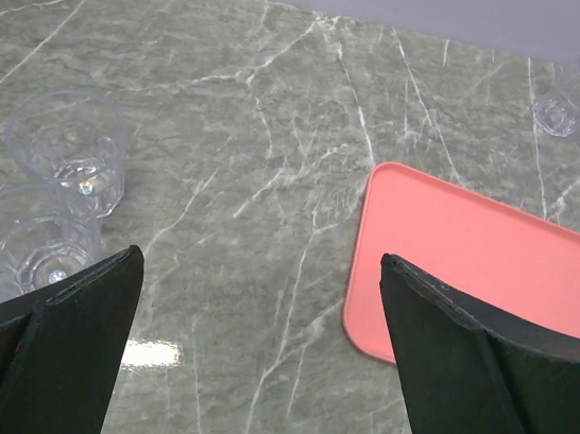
Prompt: Checking: how far is the surface at x=129, y=41 from my camera right now?
Response: 47.0 centimetres

Prompt: Which is further into the scene, the surface at x=123, y=27 or the surface at x=115, y=353?
Response: the surface at x=123, y=27

Prompt: I'm checking: the tray @ x=480, y=262 further than 30 centimetres from the camera?
Response: yes

Prompt: How much greater is the camera distance to the surface at x=292, y=72 than to the surface at x=259, y=339?
Response: 15.2 centimetres

